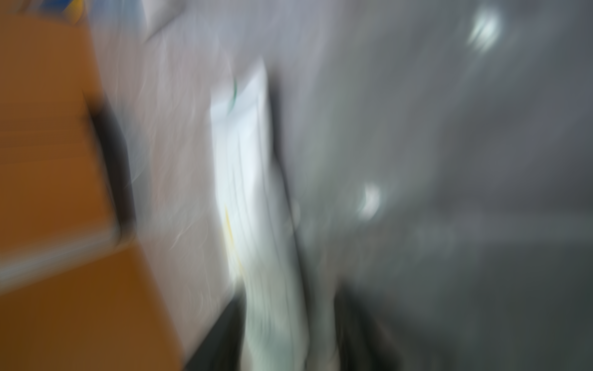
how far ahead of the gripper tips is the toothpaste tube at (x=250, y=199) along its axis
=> ~1.7 centimetres
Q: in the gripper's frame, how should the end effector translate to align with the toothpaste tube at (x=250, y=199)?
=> left by 1.8 centimetres, then up by 4.0 centimetres
